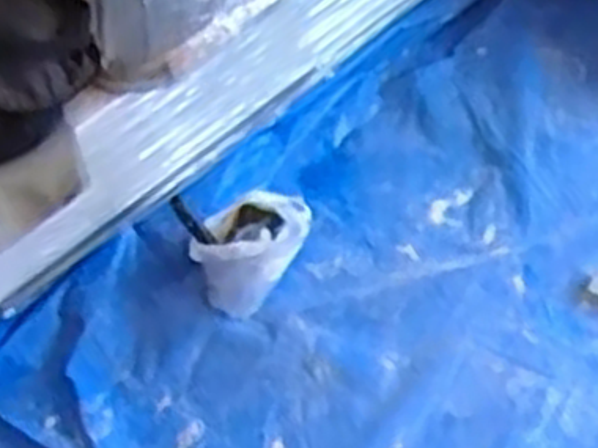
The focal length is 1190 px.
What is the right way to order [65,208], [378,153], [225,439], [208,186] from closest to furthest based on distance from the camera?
[65,208] → [225,439] → [208,186] → [378,153]

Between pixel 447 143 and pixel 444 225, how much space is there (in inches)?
8.69

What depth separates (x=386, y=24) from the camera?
7.890ft

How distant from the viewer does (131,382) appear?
6.475ft

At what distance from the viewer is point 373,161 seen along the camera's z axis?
7.828 feet

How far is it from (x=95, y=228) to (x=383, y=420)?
0.580 m

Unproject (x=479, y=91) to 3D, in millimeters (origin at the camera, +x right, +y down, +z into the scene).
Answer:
(365, -269, 2485)

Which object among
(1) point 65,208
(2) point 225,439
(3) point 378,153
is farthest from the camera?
(3) point 378,153

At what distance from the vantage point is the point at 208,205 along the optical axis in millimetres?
2199

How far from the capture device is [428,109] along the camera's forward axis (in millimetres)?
2457

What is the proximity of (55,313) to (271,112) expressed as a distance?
56.4 cm

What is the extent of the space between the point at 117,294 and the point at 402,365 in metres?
0.509

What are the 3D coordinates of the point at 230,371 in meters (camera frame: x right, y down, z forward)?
(-0.117, 0.251, 2.016)

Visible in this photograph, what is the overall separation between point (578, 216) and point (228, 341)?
2.310ft

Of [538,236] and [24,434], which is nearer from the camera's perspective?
[24,434]

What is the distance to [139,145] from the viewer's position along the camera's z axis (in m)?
1.958

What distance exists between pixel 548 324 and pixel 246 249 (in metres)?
0.562

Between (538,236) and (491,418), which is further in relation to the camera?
(538,236)

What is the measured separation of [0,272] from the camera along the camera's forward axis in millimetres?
1808

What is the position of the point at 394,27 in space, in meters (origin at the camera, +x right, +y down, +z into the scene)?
(0.189, -0.395, 2.439)

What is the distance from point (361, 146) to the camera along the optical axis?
7.912 ft

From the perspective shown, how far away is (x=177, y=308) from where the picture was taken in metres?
2.065
